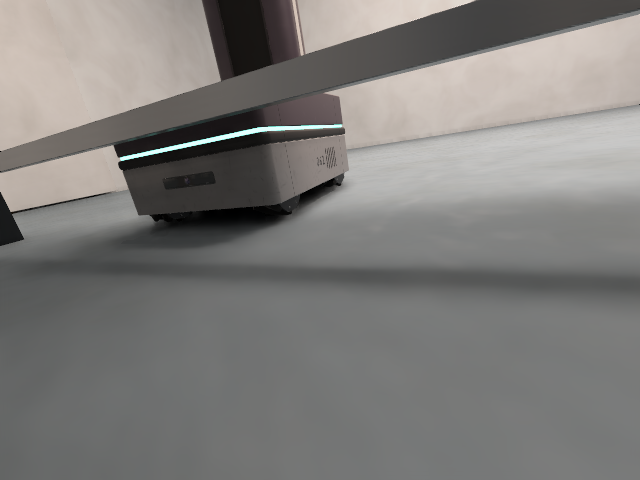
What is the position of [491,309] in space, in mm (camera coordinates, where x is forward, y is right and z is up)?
(197, 116, -47)

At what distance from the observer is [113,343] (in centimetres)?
23.3

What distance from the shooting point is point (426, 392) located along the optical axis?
14.4 centimetres

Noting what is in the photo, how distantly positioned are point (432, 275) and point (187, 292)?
9.56 inches

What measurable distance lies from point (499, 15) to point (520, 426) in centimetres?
30.9

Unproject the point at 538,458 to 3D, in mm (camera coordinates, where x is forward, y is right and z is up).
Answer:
(109, 82, -82)

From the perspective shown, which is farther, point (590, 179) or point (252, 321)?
point (590, 179)

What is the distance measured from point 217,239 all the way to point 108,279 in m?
0.160

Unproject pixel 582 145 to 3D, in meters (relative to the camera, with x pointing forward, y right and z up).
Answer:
(0.839, 0.757, 0.272)

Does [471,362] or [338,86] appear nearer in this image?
[471,362]

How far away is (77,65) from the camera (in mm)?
2559

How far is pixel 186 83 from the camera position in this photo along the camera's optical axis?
3612 millimetres

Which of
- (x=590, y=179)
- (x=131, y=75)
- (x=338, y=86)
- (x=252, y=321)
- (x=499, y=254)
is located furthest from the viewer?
(x=131, y=75)

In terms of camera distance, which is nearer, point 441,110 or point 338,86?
point 338,86

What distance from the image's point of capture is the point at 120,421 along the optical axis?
15.7 centimetres

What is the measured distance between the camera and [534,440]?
0.377ft

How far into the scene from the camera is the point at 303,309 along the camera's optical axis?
235 mm

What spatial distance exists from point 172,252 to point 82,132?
28.3cm

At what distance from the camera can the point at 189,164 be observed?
1.846ft

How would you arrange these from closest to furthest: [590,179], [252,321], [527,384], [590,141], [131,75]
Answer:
[527,384] < [252,321] < [590,179] < [590,141] < [131,75]

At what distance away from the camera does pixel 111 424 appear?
156 mm

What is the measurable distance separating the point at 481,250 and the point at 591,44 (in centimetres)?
379.8

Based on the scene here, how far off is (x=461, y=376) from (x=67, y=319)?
0.352 meters
